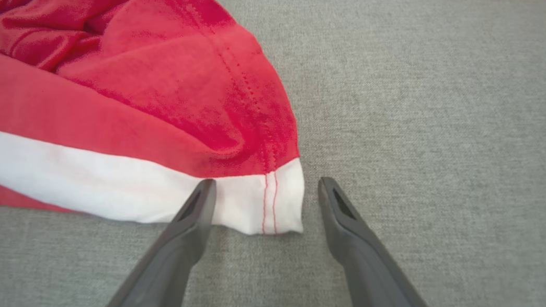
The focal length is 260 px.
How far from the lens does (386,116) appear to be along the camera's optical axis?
0.12m

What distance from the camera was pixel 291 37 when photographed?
16.2cm

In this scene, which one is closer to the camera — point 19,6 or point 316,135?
point 316,135

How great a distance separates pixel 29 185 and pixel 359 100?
0.504 feet

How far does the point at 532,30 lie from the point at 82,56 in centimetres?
27.3

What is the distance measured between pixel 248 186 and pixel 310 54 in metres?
0.09

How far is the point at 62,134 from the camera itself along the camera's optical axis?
0.11 meters

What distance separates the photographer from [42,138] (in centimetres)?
11.2

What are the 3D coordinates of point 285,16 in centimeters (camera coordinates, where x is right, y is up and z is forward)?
(0.9, 9.4, 17.7)

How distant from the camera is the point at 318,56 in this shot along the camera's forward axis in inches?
5.89

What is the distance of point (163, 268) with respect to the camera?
0.07 m

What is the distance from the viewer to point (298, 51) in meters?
0.15

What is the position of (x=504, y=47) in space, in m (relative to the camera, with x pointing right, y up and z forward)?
(0.136, 0.062, 0.145)

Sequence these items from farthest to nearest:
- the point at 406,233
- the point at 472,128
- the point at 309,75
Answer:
1. the point at 309,75
2. the point at 472,128
3. the point at 406,233

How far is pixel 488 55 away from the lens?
0.14m

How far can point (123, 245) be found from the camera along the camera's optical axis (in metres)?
0.10

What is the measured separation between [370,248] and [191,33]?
121 millimetres

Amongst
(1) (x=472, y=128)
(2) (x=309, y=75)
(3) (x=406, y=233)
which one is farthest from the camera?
(2) (x=309, y=75)

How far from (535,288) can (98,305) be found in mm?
155

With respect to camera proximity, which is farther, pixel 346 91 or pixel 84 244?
pixel 346 91

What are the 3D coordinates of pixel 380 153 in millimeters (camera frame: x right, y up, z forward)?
(47, 0, 112)

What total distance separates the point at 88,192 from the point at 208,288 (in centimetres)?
6.4
